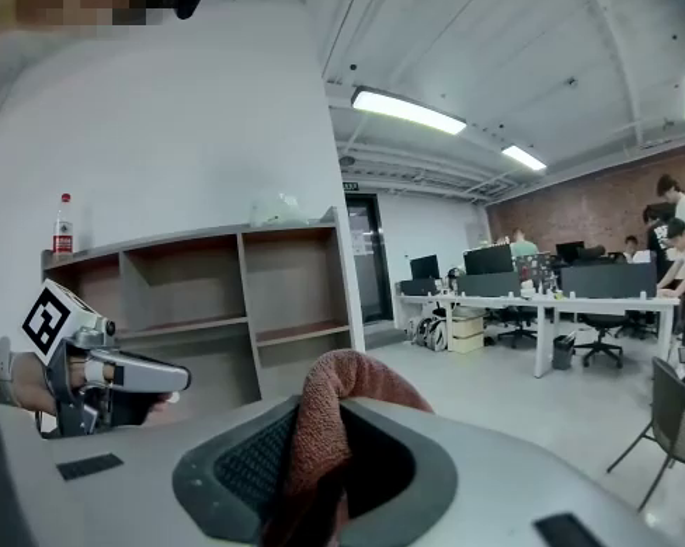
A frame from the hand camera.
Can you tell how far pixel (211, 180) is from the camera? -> It's roughly 60.1 cm from the lens.
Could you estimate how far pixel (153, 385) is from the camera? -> Looks like 14.1 cm.
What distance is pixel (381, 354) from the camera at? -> Somewhere near 306.2 cm.
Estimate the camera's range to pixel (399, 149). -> Maybe 296.3 cm.
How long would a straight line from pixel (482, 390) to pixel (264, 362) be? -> roughly 208.3 cm
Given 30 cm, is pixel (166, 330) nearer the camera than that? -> No
